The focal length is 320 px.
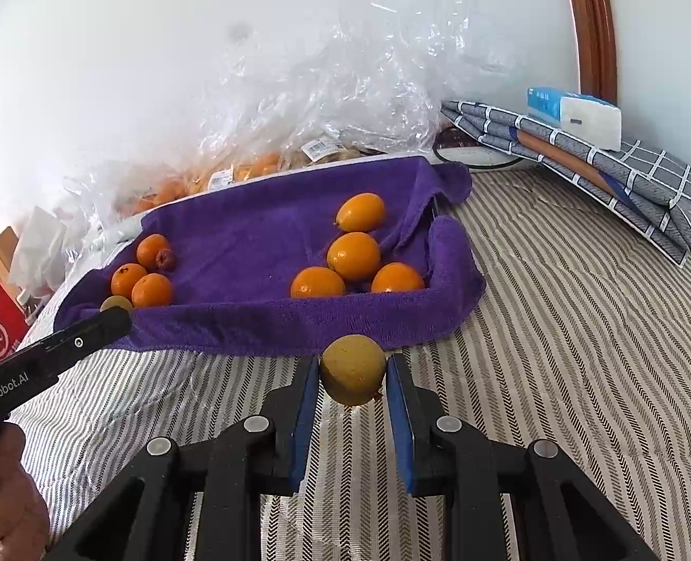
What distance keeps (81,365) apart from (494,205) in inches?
16.66

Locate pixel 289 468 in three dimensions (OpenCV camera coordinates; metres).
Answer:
(-0.013, 0.044, 0.066)

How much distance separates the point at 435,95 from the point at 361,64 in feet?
0.379

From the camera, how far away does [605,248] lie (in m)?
0.192

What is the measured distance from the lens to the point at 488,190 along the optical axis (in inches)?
11.77

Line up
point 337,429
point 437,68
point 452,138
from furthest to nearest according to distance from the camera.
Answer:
1. point 452,138
2. point 437,68
3. point 337,429

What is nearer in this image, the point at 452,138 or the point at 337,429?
the point at 337,429

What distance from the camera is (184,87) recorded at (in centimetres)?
42.0

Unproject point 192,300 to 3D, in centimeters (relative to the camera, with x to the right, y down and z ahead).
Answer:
(-13.1, 1.7, 25.4)

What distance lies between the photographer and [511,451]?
0.067 m

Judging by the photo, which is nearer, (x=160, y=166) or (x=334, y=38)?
(x=334, y=38)

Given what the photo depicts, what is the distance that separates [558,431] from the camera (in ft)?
0.373

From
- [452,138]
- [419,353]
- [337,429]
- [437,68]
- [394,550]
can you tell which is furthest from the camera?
[452,138]

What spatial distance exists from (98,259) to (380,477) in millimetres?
486

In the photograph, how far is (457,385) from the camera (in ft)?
0.490

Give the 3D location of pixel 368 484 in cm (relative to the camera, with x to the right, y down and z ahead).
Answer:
(1.0, 8.9, 12.1)

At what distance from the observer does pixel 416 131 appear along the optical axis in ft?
1.060

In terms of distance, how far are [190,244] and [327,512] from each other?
0.312 m

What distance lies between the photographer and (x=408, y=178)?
29.8 cm

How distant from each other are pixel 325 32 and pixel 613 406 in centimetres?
53.2

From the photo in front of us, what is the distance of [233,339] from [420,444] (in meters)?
0.148

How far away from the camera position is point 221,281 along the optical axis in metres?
0.262

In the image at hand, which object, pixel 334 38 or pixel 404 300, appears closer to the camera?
pixel 404 300
